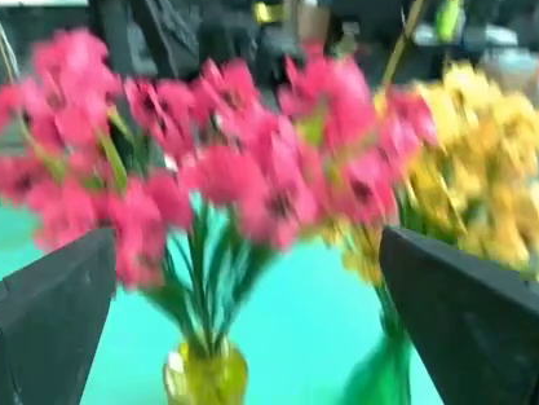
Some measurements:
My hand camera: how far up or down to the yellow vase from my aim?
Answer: down by 0.217 m
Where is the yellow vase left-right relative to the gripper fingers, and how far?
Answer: left by 0.021 m
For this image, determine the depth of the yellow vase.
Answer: roughly 0.332 m
